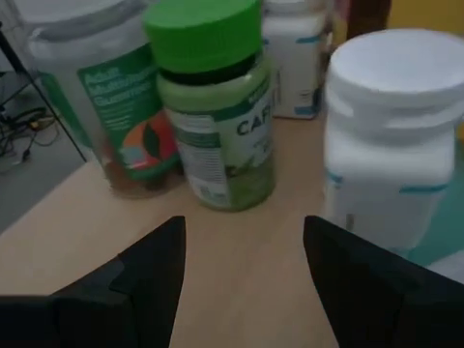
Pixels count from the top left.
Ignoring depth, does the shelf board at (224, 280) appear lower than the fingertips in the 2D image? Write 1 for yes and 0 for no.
1
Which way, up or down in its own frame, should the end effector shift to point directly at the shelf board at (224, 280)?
down
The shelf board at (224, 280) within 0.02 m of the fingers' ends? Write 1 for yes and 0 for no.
0
